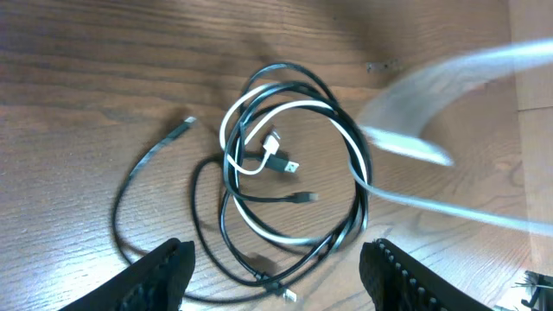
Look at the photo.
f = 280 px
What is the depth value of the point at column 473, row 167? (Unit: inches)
Its depth is about 21.3 in.
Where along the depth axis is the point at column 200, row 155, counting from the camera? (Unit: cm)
Approximately 25.0 cm.
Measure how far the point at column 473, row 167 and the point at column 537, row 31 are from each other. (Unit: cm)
My estimate is 37.0 cm.
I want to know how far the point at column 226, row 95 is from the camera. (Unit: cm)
I'd estimate 26.4 cm.
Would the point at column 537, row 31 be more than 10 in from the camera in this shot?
Yes
